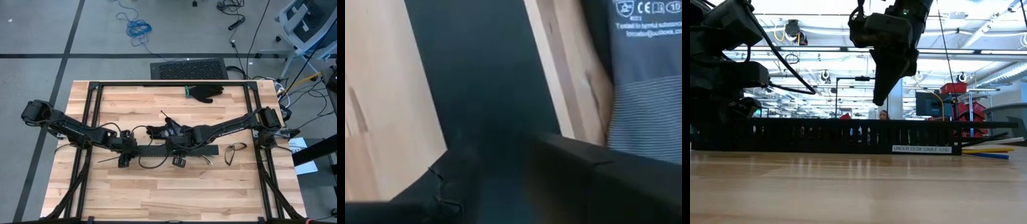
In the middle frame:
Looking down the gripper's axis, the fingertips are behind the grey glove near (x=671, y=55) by 2.9 in.
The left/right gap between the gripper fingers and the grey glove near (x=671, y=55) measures 4.0 in to the right.
